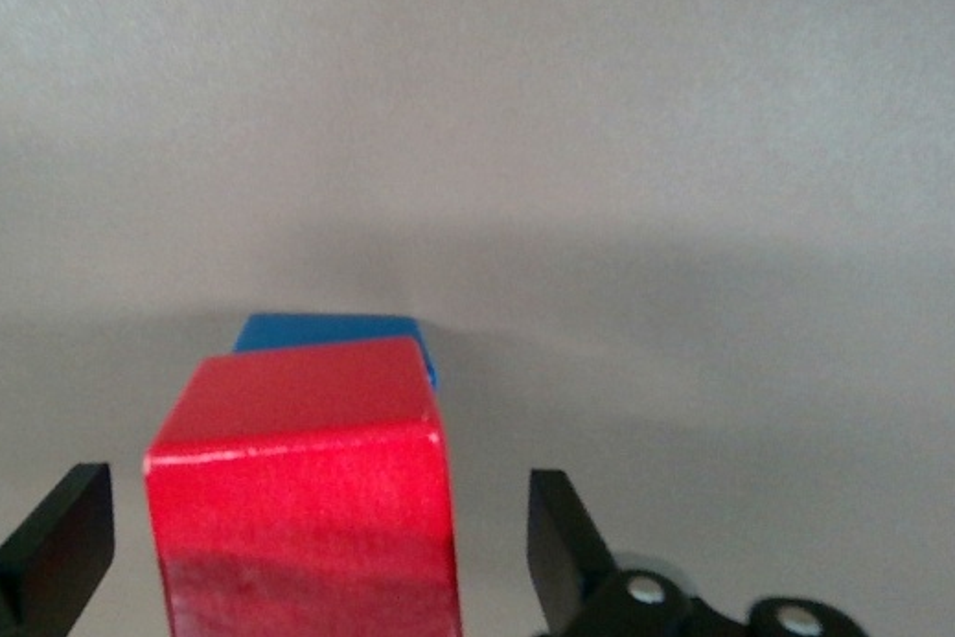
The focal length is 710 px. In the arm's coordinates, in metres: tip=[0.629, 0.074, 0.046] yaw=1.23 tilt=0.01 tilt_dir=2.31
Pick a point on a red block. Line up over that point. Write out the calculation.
Red block: pixel (299, 486)
Spot straight below the gripper: (327, 486)
Offset right in the picture ≈ -0.003 m
Offset up in the picture ≈ 0.018 m
Picture right, in the arm's axes = (cos(yaw), sin(yaw)) = (cos(1.23), sin(1.23)) = (0.334, 0.942)
Picture up, in the arm's axes = (-sin(yaw), cos(yaw)) = (-0.942, 0.334)
Move = offset right · picture right + offset up · picture up = -0.003 · (0.334, 0.942) + 0.018 · (-0.942, 0.334) = (-0.018, 0.003) m
Target = tip + move = (0.629, 0.074) + (-0.018, 0.003) = (0.611, 0.077) m
Distance to move = √((-0.018)² + 0.003²) = 0.018 m
Lined up already (within 0.02 m)? 0.018 < 0.02, so yes
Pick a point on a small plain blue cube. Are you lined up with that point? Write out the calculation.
Small plain blue cube: pixel (269, 330)
Spot straight below the gripper: (327, 486)
Offset right in the picture ≈ -0.018 m
Offset up in the picture ≈ 0.029 m
Picture right, in the arm's axes = (cos(yaw), sin(yaw)) = (cos(1.23), sin(1.23)) = (0.334, 0.942)
Picture up, in the arm's axes = (-sin(yaw), cos(yaw)) = (-0.942, 0.334)
Move = offset right · picture right + offset up · picture up = -0.018 · (0.334, 0.942) + 0.029 · (-0.942, 0.334) = (-0.033, -0.007) m
Target = tip + move = (0.629, 0.074) + (-0.033, -0.007) = (0.596, 0.067) m
Distance to move = √((-0.033)² + (-0.007)²) = 0.034 m
Lined up (within 0.02 m)? 0.034 ≥ 0.02, so no
